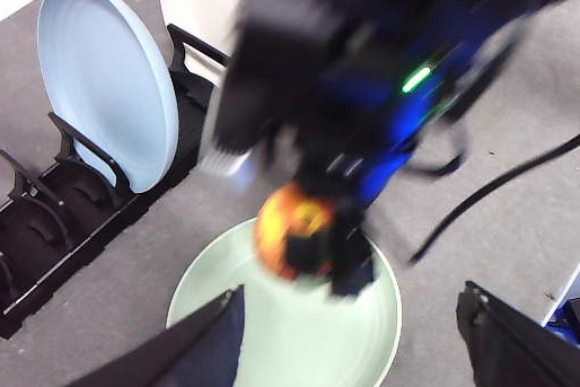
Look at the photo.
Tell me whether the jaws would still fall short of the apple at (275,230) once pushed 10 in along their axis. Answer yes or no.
No
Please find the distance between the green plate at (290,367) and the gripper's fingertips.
12.9 in
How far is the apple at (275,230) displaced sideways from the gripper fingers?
Left: 1.8 in
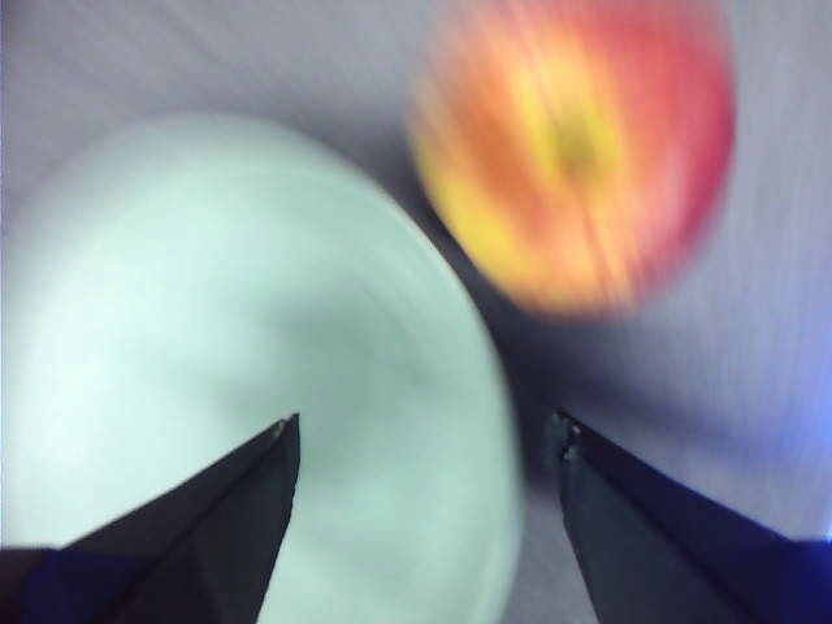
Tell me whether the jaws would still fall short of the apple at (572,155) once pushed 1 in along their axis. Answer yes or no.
No
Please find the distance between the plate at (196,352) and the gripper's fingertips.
4.9 in
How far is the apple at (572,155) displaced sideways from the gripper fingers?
Right: 1.2 in
